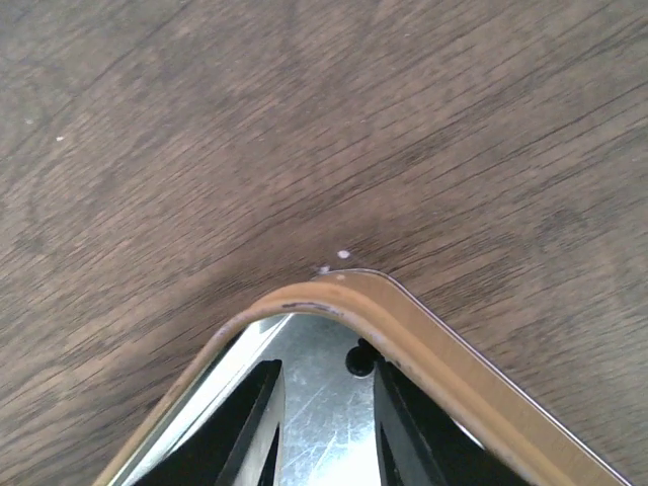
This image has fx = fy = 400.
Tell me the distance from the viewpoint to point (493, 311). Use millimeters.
109mm
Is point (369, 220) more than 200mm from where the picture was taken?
no
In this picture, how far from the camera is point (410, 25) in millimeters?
114mm
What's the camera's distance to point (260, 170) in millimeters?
127mm
